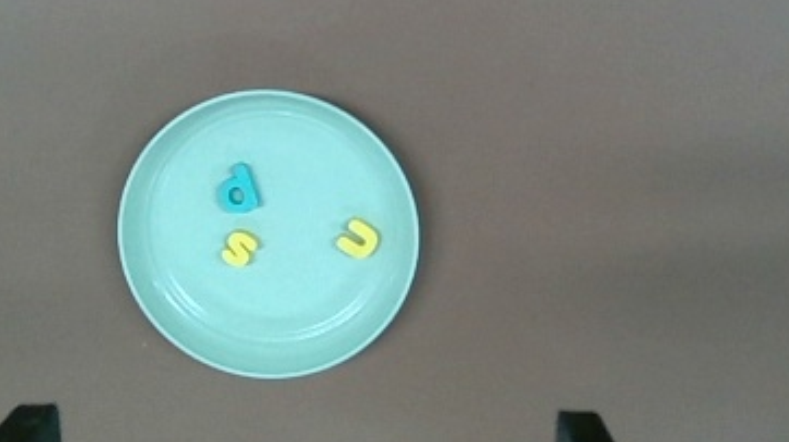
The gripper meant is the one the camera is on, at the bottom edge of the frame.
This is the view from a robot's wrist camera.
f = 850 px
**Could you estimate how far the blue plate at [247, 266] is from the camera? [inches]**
22.9 in

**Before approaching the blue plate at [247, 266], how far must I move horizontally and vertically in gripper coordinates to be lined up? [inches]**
left 2.8 in and down 3.4 in

